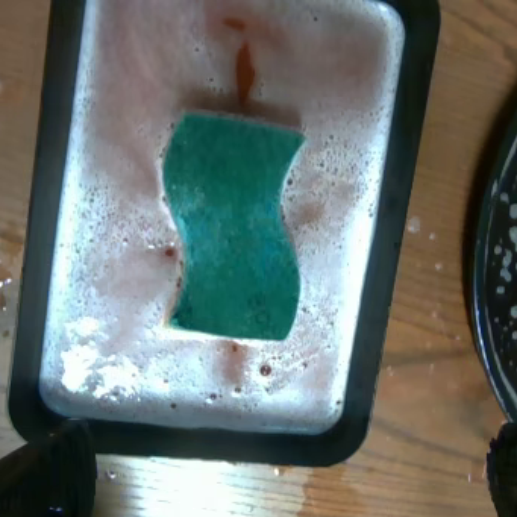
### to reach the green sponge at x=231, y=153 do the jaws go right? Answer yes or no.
no

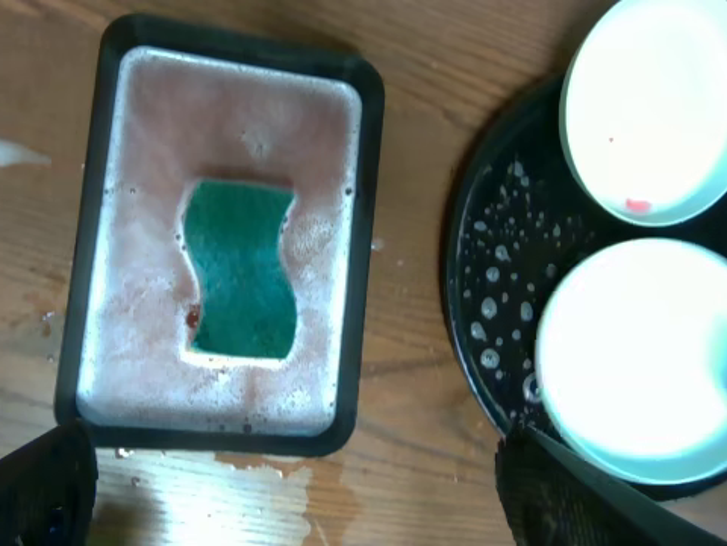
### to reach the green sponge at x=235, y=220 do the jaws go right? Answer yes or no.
no

